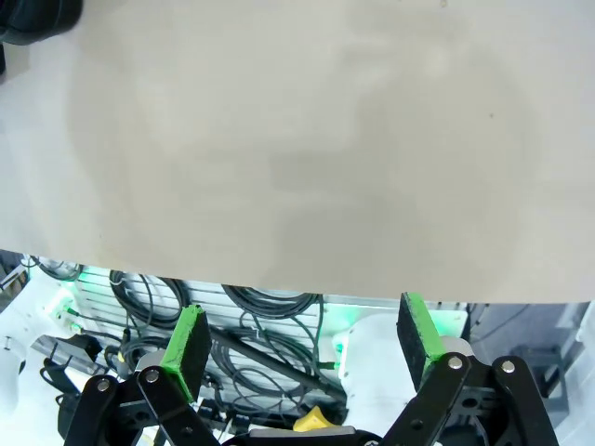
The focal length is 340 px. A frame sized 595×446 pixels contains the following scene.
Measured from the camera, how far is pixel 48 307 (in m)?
0.642

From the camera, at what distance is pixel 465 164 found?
0.235m

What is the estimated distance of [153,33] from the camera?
22.9 cm

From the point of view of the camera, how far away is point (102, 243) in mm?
374

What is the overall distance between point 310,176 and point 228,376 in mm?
605

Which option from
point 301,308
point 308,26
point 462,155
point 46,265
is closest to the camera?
point 308,26

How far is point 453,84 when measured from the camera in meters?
0.206

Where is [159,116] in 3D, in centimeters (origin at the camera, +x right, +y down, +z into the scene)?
(-12.3, -10.3, 26.9)

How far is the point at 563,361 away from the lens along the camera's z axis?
1370 millimetres

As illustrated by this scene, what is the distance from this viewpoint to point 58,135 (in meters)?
0.303

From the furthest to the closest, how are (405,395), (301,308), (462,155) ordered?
(301,308), (405,395), (462,155)

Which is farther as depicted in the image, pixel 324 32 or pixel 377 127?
pixel 377 127

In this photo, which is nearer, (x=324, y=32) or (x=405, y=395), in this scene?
(x=324, y=32)

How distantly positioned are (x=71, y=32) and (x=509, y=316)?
5.947ft

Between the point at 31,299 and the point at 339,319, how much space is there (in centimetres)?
72.3

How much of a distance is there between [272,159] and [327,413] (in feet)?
2.072

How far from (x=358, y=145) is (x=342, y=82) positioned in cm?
5.0

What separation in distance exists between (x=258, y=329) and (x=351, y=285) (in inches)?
12.55

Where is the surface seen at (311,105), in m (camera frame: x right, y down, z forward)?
(0.010, -0.095, 0.240)

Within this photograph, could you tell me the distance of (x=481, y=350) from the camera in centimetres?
154.4

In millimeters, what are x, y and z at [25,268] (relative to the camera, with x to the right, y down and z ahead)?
(-773, 103, 727)

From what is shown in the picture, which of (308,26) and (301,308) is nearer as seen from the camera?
(308,26)

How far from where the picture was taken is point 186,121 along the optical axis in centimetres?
26.7
